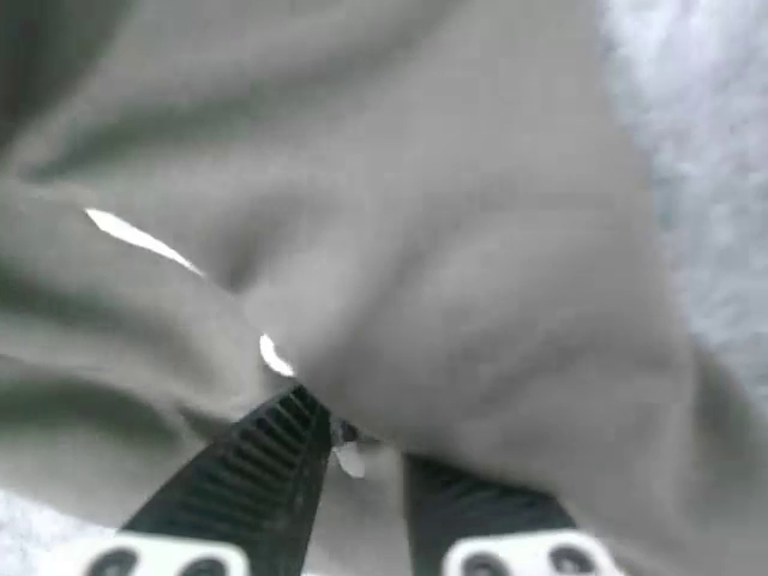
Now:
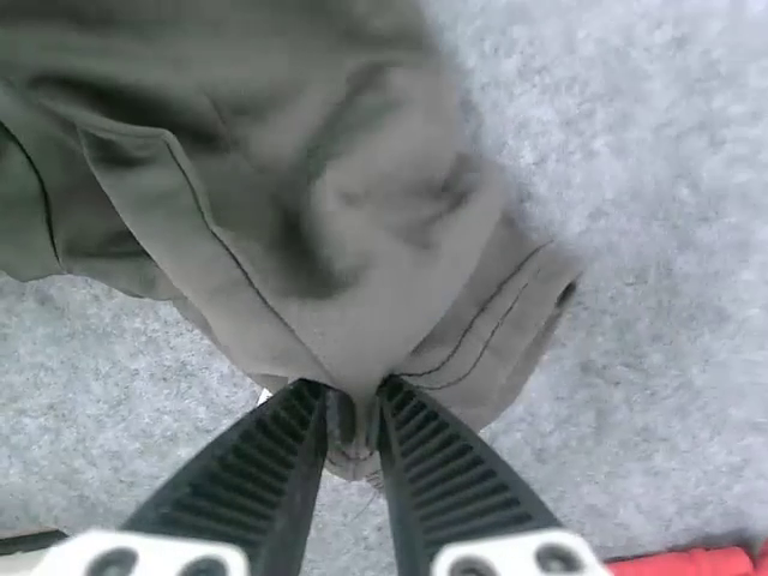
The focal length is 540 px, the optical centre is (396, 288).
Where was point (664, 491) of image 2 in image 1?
out of view
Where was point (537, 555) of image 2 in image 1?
on the gripper
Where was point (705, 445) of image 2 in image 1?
out of view
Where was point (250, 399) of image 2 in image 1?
hidden
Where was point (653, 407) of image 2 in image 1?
out of view
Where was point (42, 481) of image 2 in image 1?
out of view
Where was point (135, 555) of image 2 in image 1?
on the gripper
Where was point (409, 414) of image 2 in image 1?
on the gripper
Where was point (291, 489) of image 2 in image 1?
on the gripper
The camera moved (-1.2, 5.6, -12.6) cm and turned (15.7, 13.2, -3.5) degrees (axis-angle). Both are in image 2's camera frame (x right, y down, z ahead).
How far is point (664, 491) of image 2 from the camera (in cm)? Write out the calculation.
Match in image 1: out of view, so can't triangulate
Depth by eye ≈ 29.3 cm
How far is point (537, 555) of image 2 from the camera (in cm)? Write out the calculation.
Match in image 1: it moves with the camera, so can't triangulate
Depth by eye ≈ 7.3 cm
